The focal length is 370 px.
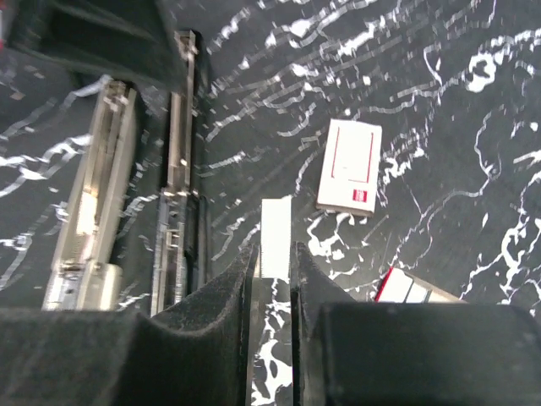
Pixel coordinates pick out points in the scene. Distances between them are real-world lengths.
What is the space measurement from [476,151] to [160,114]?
0.247 meters

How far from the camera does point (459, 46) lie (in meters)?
0.307

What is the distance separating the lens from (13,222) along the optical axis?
0.269 metres

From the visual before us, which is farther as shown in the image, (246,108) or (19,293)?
(246,108)

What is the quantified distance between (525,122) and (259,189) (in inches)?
8.49

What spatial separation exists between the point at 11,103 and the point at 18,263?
13.8 cm

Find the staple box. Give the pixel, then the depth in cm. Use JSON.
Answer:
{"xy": [349, 164], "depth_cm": 25.8}

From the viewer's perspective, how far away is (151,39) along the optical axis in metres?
0.180

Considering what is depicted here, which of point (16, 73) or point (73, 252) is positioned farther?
point (16, 73)

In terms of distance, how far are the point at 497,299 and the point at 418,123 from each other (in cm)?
13.9

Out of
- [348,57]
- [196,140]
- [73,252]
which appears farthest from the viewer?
[348,57]

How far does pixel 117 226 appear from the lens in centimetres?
26.2

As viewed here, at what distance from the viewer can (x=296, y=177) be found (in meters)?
0.268

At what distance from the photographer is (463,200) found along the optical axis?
25.4cm

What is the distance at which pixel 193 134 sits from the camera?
0.858 ft

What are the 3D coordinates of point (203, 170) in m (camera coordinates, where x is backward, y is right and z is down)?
(-0.276, -0.049, -0.024)

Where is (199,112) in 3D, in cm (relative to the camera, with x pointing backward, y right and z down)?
(-27.9, -5.3, -6.7)

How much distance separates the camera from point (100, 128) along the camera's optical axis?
0.264 m
